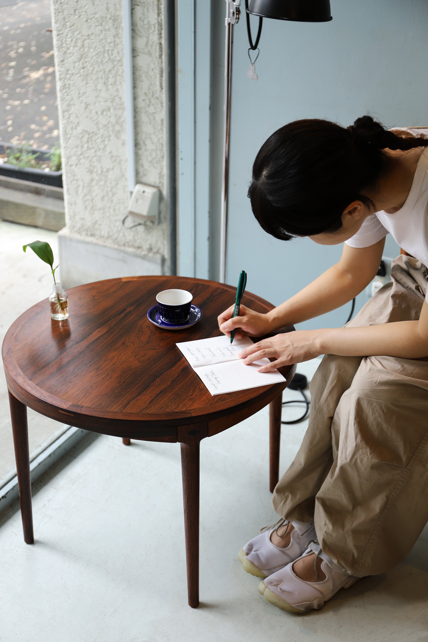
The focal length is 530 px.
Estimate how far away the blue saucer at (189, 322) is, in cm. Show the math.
Opposite edges: (147, 317), (201, 317)
Physical size ≈ 12.6 cm
Apparent size = 201 - 147 = 54 px
Distance from the camera = focal length * physical size / apparent size = 530 * 12.6 / 54 = 123.7 cm
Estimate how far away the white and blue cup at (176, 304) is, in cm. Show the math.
Opposite edges: (156, 298), (192, 298)
Physical size ≈ 8.3 cm
Apparent size = 192 - 156 = 36 px
Distance from the camera = focal length * physical size / apparent size = 530 * 8.3 / 36 = 122.2 cm
